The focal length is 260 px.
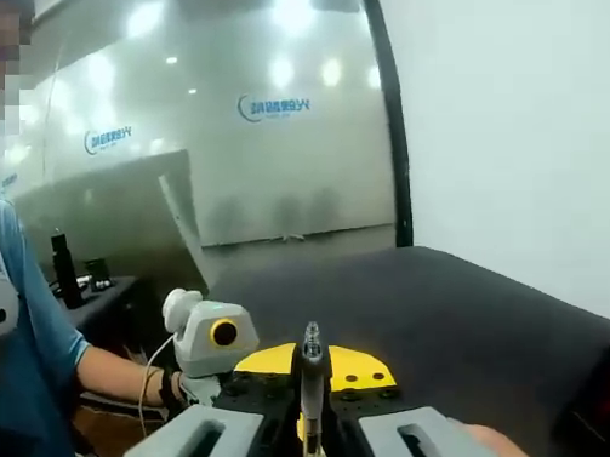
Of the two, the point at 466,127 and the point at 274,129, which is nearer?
the point at 466,127

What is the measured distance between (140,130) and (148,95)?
133mm

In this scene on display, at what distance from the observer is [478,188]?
54.1cm

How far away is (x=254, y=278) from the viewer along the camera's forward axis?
713 millimetres

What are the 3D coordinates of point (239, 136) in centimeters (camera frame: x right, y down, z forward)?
(-21.7, -30.1, 79.0)

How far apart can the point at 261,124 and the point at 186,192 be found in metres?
0.337

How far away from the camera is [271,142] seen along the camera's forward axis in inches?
31.86

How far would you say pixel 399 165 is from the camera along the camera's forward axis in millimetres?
871

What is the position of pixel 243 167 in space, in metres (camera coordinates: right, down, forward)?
(-0.203, -0.197, 0.811)

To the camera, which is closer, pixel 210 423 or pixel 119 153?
pixel 210 423

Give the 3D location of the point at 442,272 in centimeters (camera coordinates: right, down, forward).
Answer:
(34.5, 11.1, 58.0)

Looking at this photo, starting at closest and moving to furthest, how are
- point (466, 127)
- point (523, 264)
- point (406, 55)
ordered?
point (523, 264) < point (466, 127) < point (406, 55)

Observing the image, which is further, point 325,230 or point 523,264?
point 325,230

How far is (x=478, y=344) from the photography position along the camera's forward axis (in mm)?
283

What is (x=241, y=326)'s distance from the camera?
0.700 ft

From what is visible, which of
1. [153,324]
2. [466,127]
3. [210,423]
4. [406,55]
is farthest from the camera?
[153,324]

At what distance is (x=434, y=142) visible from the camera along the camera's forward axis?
2.249 feet

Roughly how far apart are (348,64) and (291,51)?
0.215 m

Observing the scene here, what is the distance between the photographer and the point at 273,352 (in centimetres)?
9.9

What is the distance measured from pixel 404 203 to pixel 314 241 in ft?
1.167

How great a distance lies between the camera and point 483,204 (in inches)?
20.90

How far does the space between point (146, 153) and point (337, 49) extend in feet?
2.577

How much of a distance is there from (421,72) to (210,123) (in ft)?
2.337
